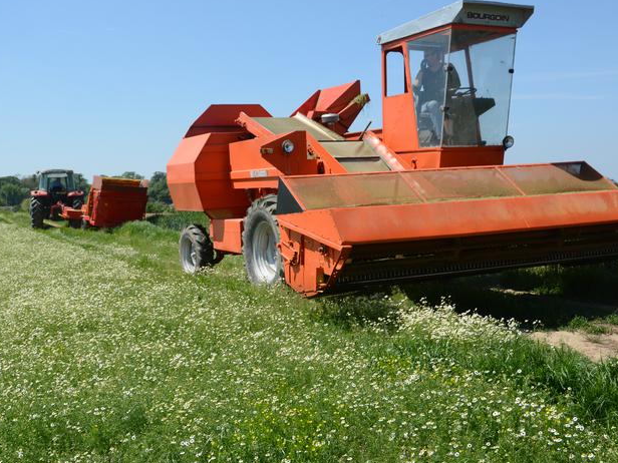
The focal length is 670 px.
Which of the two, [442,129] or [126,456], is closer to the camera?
[126,456]

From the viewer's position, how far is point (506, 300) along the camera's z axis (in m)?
8.74

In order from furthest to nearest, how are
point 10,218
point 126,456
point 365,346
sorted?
point 10,218
point 365,346
point 126,456

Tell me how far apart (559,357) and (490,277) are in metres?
5.75

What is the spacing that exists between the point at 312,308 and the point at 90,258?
28.1 feet

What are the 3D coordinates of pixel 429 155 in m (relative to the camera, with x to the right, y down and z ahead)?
(1.59, -1.01, 9.02)

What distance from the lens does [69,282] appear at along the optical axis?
11.4 m

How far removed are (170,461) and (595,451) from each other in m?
2.53

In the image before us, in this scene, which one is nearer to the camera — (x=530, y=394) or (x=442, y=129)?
(x=530, y=394)

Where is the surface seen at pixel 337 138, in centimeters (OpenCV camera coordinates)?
(45, -149, 1073)

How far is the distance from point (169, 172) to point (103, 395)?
7959 mm

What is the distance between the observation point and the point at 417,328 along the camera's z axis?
21.5ft

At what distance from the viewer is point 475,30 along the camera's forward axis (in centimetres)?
889

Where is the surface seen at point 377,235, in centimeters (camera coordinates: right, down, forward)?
(69, 3, 688)

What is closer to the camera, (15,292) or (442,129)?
(442,129)

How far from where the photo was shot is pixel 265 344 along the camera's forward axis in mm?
6447

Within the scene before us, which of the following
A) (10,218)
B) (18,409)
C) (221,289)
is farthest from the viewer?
(10,218)

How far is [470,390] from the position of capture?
4800mm

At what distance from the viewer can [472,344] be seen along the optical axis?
5.97m

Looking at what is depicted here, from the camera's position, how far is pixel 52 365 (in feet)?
20.7

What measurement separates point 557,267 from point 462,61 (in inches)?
133

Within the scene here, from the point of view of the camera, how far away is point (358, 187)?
7811 millimetres

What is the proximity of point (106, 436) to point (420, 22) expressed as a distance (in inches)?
269
